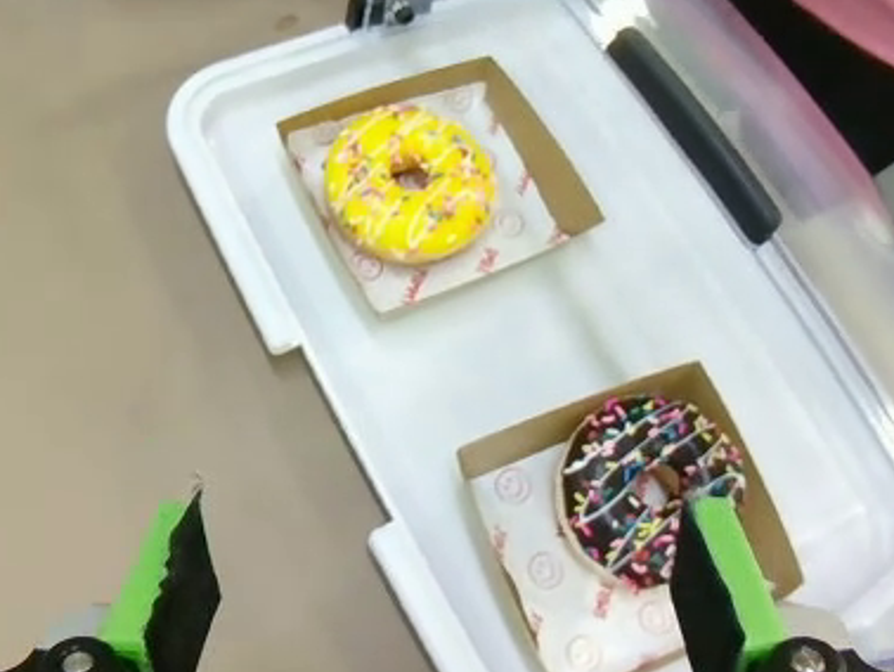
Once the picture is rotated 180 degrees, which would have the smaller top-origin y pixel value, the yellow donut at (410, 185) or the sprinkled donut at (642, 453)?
the sprinkled donut

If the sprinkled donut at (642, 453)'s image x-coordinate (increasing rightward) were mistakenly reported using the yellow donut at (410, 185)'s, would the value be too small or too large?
too small

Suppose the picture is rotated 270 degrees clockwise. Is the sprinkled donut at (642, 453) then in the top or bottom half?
top

